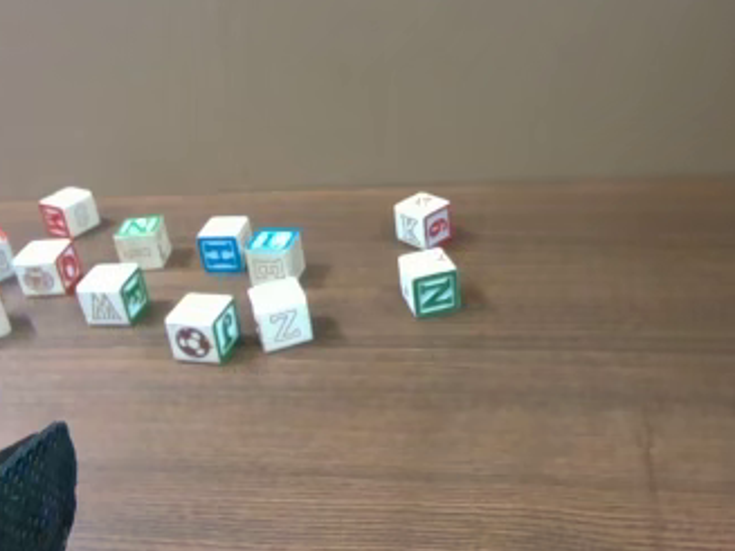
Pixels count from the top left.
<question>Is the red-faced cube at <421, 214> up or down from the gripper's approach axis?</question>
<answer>down</answer>
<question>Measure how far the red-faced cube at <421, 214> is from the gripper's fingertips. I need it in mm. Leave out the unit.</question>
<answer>428</answer>
